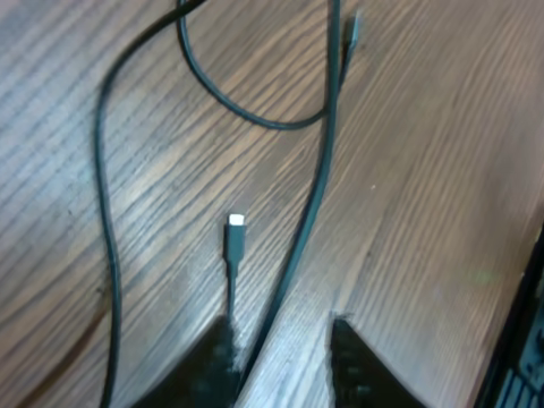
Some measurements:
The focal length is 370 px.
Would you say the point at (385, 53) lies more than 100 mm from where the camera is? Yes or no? Yes
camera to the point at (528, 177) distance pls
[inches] About 16 in
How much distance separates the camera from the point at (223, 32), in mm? About 252 mm
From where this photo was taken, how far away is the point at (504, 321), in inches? About 15 in
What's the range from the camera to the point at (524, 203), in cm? About 41 cm
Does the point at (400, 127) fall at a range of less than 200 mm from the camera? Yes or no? No
